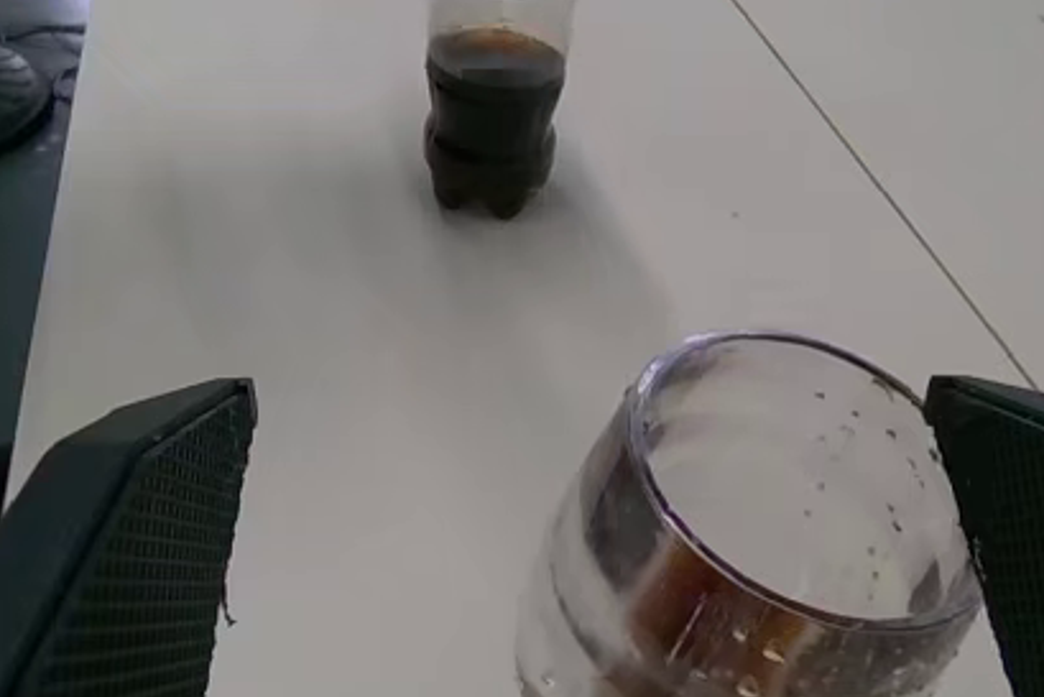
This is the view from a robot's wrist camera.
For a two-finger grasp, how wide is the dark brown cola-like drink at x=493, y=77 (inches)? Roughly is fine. 2in
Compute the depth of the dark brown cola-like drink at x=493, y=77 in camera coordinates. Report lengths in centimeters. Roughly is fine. 40cm
